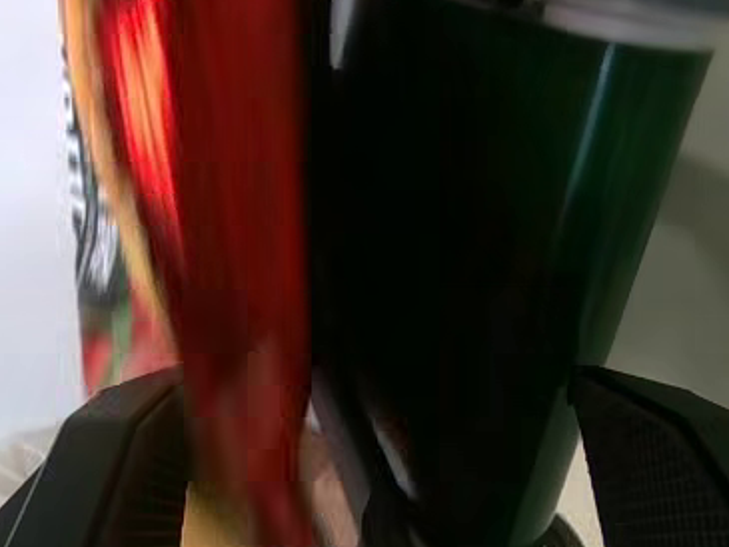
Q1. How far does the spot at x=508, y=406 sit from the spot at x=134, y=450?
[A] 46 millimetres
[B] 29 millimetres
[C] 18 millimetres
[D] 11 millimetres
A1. [A]

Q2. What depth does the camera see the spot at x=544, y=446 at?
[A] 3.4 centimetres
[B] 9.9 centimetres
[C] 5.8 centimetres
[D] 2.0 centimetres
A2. [B]

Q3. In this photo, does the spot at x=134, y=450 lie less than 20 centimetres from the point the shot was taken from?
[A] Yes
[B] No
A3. [A]

